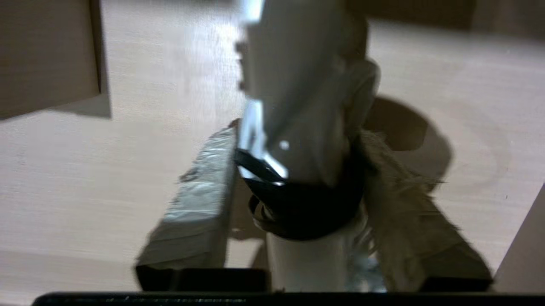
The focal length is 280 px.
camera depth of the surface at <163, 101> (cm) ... 16.6
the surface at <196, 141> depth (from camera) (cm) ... 17.6
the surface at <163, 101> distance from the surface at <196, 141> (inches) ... 1.2
